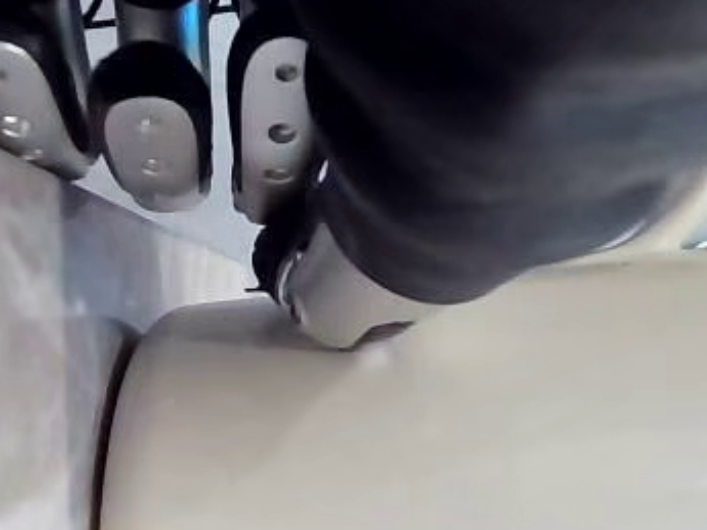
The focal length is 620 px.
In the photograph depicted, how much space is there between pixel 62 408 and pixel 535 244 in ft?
0.240

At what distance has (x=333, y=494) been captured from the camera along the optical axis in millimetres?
108

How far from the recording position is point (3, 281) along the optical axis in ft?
0.256

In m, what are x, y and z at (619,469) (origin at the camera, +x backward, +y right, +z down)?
(-0.106, 0.040, 0.031)

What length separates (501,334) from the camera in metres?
0.121

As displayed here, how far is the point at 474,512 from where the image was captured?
0.342ft

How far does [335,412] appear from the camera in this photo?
0.116 metres

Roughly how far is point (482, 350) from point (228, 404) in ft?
0.158

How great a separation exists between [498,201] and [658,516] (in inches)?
2.62

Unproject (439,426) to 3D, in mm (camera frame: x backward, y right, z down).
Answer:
(-114, 14, 28)

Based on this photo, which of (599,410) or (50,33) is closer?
(50,33)

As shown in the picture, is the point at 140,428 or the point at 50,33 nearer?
the point at 50,33

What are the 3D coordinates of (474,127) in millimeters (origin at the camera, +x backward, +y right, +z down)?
(-54, 10, -12)

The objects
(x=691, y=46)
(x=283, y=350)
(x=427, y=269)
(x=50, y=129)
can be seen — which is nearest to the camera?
(x=691, y=46)

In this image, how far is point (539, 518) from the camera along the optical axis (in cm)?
10.3

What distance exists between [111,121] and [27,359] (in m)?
0.041

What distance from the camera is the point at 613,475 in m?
0.106

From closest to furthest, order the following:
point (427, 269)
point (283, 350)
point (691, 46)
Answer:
point (691, 46)
point (427, 269)
point (283, 350)

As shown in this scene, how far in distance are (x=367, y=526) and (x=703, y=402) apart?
5.7 centimetres

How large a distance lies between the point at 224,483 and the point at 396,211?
67 mm

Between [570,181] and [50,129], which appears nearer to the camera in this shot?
[570,181]

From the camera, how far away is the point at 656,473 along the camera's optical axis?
0.345 ft

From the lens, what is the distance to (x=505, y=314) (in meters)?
0.123
